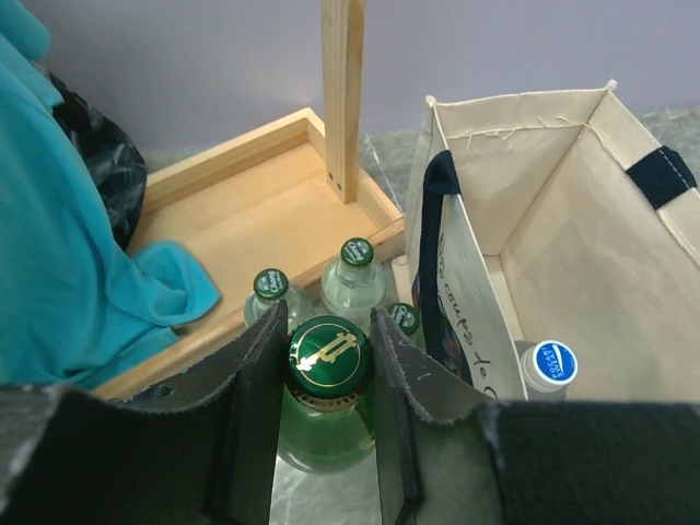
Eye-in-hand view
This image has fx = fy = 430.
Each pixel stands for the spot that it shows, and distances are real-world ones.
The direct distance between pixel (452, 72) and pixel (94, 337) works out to 540 mm.
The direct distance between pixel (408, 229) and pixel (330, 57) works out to 186 mm.
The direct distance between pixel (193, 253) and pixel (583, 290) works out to 435 mm.
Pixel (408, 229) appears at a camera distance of 459 mm.
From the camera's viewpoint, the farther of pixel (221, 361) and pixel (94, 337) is pixel (94, 337).
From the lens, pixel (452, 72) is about 576 mm away.
